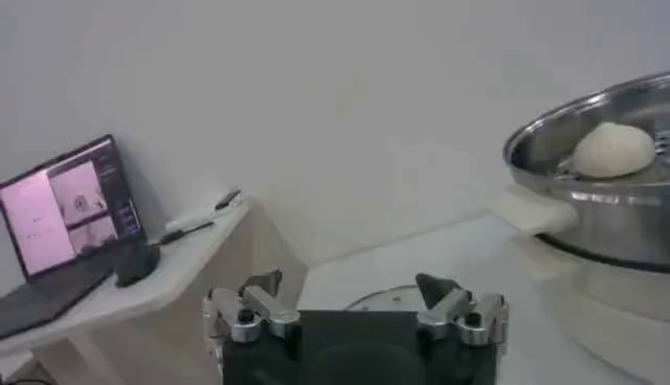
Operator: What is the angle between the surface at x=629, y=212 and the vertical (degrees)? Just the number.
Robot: 1
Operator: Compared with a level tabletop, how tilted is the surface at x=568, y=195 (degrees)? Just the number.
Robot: 88
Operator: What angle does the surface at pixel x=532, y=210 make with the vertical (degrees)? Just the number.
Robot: 84
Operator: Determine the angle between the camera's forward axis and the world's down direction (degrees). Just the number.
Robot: 72
